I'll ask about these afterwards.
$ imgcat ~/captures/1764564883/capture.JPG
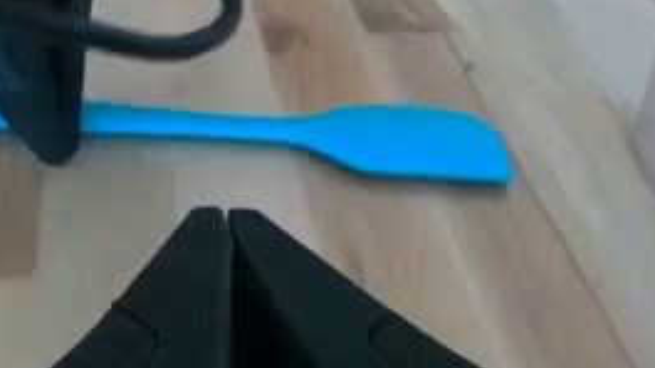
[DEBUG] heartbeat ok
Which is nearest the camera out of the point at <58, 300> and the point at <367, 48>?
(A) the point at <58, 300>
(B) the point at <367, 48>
(A)
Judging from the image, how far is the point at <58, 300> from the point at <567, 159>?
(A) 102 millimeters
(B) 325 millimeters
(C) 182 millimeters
(C)
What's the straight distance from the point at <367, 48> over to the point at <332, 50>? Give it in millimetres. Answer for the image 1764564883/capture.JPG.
15 millimeters
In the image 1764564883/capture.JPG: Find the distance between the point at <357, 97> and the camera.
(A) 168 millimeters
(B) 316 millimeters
(B)
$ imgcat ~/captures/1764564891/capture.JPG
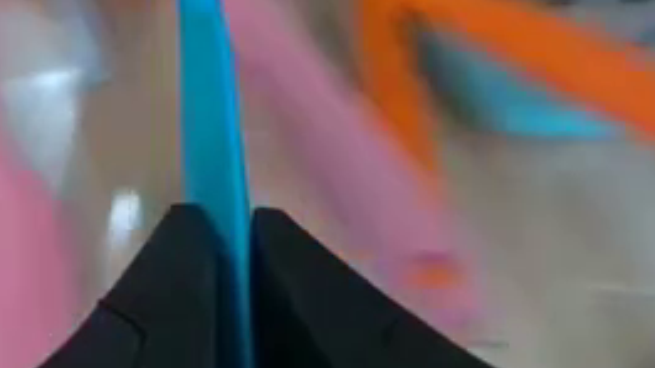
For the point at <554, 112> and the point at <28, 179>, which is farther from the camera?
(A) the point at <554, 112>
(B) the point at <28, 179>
(A)
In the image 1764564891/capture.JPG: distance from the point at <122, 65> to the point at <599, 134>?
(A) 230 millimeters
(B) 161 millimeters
(B)
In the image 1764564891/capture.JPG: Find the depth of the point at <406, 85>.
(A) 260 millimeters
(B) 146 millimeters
(A)
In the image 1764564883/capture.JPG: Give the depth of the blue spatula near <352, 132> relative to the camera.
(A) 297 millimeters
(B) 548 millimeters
(A)
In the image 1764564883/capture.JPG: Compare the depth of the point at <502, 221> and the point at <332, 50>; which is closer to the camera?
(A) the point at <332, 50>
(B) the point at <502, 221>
(B)
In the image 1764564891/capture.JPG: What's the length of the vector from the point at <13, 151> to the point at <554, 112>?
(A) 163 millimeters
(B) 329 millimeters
(A)
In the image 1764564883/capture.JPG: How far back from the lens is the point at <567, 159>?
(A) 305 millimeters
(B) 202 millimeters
(A)
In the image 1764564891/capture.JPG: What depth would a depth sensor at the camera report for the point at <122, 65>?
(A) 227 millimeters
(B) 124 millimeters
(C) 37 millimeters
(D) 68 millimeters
(A)
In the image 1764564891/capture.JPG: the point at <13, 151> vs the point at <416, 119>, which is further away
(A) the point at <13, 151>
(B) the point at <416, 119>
(B)
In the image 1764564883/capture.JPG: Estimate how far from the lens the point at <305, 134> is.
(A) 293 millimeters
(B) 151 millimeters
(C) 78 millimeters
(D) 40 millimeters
(A)
